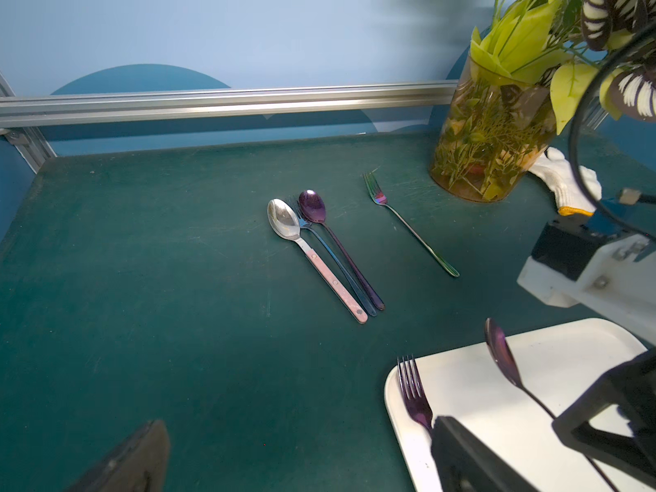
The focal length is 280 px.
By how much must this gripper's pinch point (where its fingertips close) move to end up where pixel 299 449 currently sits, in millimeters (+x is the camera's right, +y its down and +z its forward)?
(-17, 114, 144)

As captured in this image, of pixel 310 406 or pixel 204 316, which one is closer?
pixel 310 406

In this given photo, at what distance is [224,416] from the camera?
24.2 cm

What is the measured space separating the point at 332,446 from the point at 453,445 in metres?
0.202

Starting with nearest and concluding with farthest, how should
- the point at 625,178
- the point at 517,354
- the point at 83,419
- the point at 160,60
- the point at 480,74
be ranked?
the point at 83,419 → the point at 517,354 → the point at 480,74 → the point at 160,60 → the point at 625,178

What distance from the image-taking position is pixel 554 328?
1.121ft

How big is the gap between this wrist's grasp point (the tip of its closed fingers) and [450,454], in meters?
0.046

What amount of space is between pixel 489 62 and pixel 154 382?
51.1 cm

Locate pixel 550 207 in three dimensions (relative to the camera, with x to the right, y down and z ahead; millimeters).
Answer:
(362, -58, 499)

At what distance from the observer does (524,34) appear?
35.4 centimetres

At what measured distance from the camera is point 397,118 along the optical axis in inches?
23.10

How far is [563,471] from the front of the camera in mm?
255

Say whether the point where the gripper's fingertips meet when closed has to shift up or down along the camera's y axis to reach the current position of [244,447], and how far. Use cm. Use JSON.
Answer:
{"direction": "down", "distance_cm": 11.3}

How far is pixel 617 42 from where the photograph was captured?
0.943ft

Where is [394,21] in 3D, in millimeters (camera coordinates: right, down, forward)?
(105, -346, 491)

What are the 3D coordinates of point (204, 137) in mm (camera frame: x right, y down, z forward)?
(-231, -185, 497)

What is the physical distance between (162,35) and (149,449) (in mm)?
525

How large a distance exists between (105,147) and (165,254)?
0.900 ft

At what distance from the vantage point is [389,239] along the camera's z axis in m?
0.408

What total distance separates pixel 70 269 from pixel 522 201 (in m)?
0.679

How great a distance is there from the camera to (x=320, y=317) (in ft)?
1.038

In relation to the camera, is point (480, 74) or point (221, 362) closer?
point (221, 362)

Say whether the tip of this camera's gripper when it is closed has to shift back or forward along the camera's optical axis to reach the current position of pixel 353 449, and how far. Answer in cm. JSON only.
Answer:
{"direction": "forward", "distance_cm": 14.9}

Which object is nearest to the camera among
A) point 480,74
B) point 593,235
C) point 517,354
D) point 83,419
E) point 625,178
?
point 593,235

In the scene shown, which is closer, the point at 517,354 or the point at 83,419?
the point at 83,419

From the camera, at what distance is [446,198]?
482mm

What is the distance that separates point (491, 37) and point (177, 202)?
466 mm
